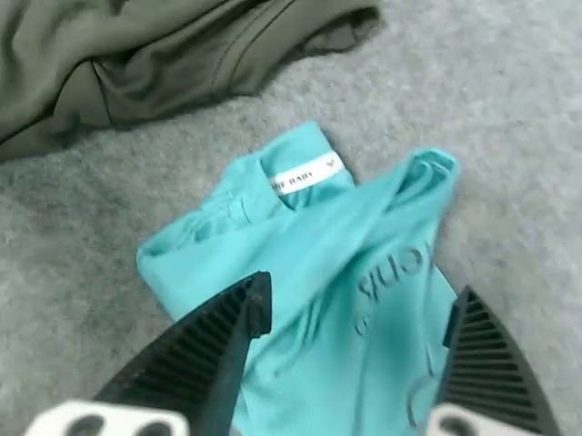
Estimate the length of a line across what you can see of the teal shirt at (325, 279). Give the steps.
Real span ≈ 15.6 cm
Edge pixels: (143, 277), (445, 281)
Apparent span = √((445 - 143)² + (281 - 277)²) = 302 px
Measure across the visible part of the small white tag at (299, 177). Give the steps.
Real span ≈ 3.7 cm
Edge pixels: (274, 188), (341, 160)
Apparent span = √((341 - 274)² + (188 - 160)²) = 73 px
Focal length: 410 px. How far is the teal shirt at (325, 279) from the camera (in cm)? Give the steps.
Depth = focal length × real span / apparent span = 410 × 15.6 / 302 = 21.2 cm
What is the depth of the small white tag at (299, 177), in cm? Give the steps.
Depth = focal length × real span / apparent span = 410 × 3.7 / 73 = 20.8 cm
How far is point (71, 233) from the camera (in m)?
0.21
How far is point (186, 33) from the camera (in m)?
0.20
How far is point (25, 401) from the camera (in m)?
0.21
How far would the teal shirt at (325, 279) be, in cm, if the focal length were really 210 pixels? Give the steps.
Depth = focal length × real span / apparent span = 210 × 15.6 / 302 = 10.8 cm
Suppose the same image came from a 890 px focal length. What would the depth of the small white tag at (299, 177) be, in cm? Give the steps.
Depth = focal length × real span / apparent span = 890 × 3.7 / 73 = 45.1 cm
